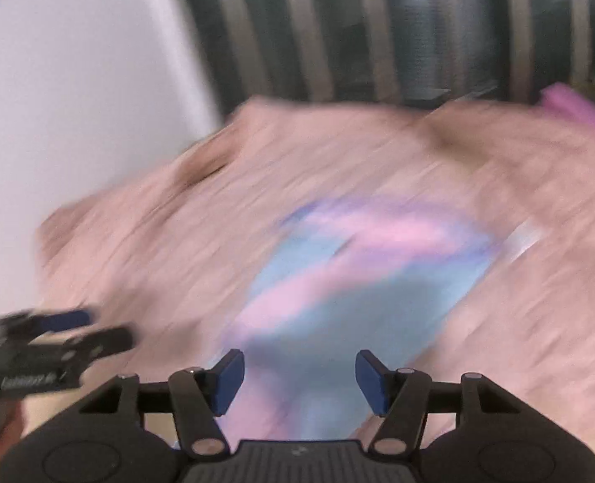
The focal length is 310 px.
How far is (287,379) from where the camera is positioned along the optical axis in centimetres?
22.4

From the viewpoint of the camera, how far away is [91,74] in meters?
0.484

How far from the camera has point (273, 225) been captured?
0.376 m

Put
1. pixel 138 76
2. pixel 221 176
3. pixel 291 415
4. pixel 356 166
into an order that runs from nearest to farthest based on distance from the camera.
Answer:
pixel 291 415, pixel 356 166, pixel 221 176, pixel 138 76

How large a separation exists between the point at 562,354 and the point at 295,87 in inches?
25.82

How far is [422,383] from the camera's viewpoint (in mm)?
81

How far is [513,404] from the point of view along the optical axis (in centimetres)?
6.1

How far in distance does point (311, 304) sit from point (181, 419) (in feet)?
0.714

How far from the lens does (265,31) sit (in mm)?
541

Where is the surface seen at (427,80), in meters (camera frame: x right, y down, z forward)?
(0.251, -0.329, 0.519)

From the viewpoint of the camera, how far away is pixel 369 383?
0.102m

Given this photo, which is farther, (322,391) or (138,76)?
(138,76)

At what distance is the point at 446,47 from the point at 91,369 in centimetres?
74.7

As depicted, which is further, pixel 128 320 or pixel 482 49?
pixel 482 49

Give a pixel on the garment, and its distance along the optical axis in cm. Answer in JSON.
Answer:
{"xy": [364, 281], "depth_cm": 28.1}

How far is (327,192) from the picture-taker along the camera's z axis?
1.332ft

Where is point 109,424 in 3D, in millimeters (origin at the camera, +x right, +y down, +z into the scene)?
(-43, 40, 52)

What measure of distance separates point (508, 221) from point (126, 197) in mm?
642
